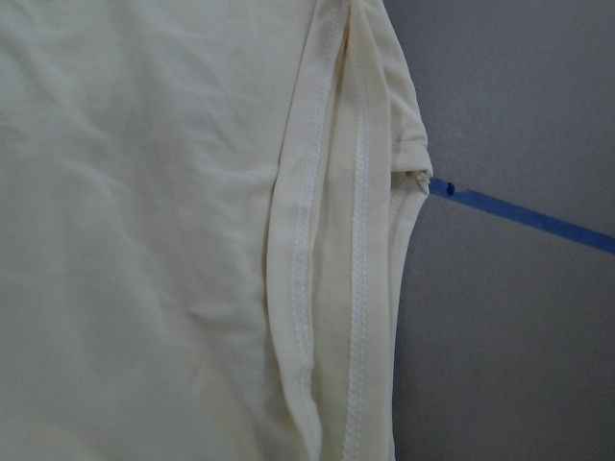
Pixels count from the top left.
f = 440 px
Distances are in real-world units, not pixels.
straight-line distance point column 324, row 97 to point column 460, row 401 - 174 millimeters
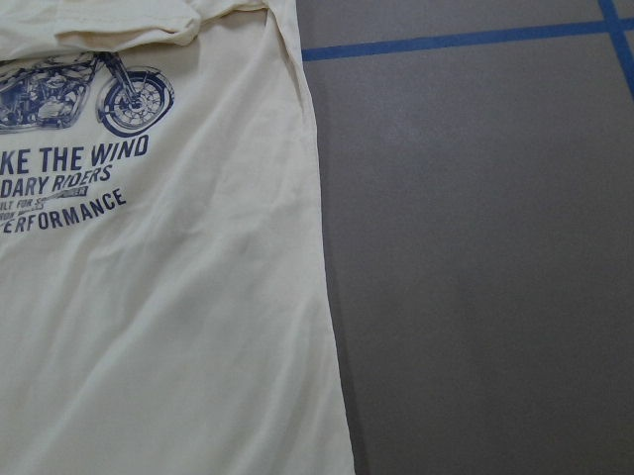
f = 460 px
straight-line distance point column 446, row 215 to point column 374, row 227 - 42 millimeters
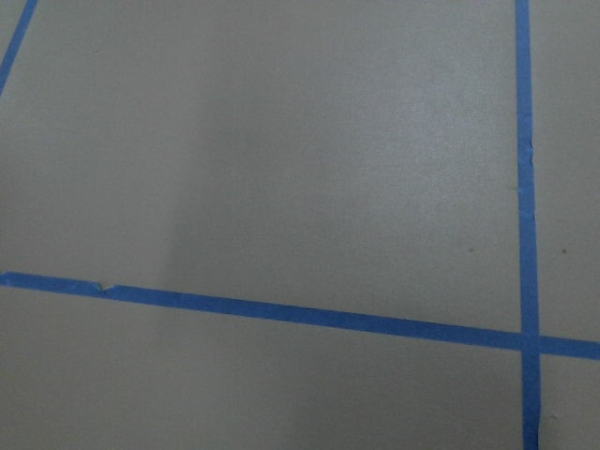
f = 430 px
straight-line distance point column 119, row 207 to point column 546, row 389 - 287 millimeters
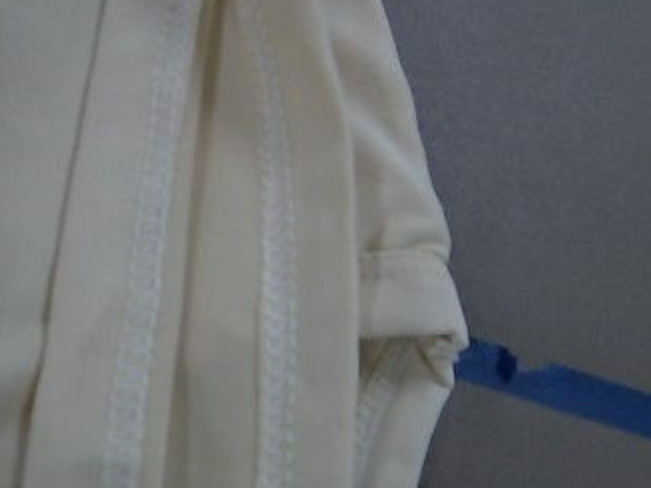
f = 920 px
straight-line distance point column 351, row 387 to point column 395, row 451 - 18 millimeters
